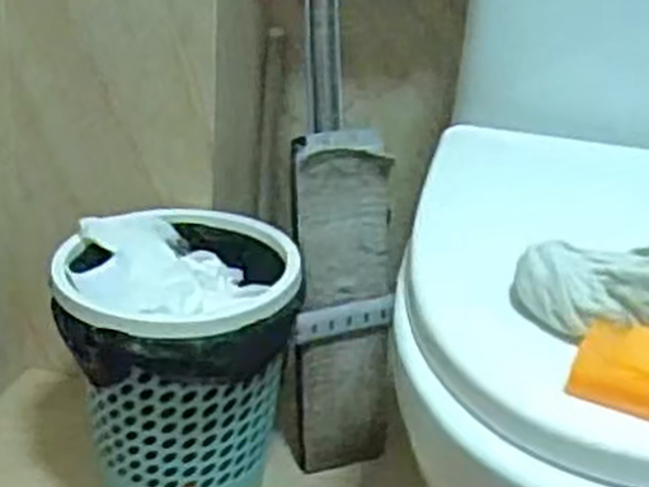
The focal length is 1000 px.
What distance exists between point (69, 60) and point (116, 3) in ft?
0.294

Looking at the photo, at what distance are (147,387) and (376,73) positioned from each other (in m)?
0.487

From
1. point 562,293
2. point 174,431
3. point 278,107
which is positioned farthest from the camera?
point 278,107

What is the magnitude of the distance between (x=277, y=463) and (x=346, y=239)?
28.0 cm

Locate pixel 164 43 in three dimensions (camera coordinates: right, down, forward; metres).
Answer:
(-0.178, -0.222, 1.103)

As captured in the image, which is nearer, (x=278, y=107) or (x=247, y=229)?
(x=247, y=229)

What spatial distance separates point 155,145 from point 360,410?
1.276 feet

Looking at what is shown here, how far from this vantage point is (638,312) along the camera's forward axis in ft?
2.265

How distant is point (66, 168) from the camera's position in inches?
46.16

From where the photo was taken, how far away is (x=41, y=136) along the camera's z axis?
1.152m

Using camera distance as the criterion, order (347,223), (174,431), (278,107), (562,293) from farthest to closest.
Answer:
(278,107) > (347,223) > (174,431) > (562,293)

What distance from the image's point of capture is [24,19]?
1.089 metres

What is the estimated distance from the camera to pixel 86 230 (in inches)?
43.15

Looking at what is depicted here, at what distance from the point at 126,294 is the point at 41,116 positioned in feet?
0.875

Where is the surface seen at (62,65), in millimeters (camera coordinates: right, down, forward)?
(-298, -203, 1120)

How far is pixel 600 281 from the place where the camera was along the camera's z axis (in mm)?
722

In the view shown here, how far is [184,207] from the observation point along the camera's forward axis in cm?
117.0

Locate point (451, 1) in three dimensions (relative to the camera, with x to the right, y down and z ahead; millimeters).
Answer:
(147, -281, 1181)

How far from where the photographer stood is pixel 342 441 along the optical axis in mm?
1175

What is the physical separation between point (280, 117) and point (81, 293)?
1.319 ft

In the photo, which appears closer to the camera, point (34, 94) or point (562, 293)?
point (562, 293)

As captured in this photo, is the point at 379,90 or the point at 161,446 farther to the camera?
the point at 379,90

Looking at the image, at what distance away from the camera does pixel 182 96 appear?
1.129 meters
